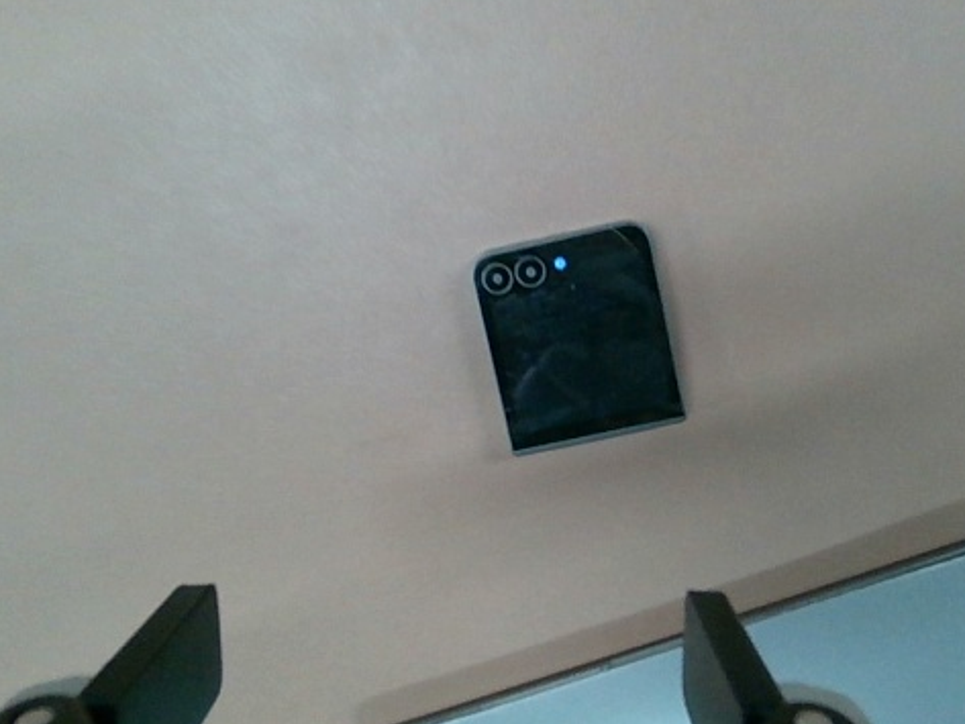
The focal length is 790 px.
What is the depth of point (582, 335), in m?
0.314
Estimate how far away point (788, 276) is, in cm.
31.4
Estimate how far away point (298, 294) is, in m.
0.322
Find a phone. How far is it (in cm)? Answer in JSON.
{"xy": [578, 339], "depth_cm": 31.4}
